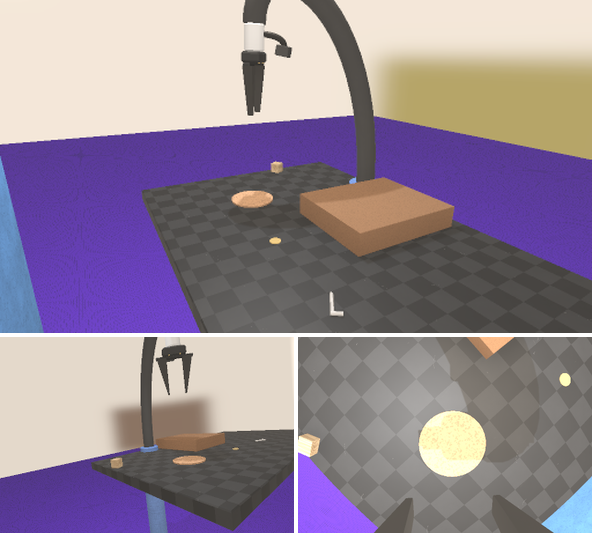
Ignoring sideways offset, the cube at pixel <308, 445> is ahead of the fingertips along the tool axis by 7.5 inches.
Ignoring sideways offset, the coin at pixel <565, 379> is ahead of the fingertips along the tool axis by 8.3 inches.
Ignoring sideways offset, the coaster at pixel <452, 443> is ahead of the fingertips along the tool axis by 8.4 inches.
The alignment correction needed for the cube at pixel <308, 445> in the end effector's frame is 8.5 inches left and 0.2 inches up.
Depth aside, aligning with the coin at pixel <565, 379> needs a move of 8.1 inches right and 4.4 inches up.
According to the wrist camera, the coaster at pixel <452, 443> sits relative to the claw's center line at 0.1 inches up.
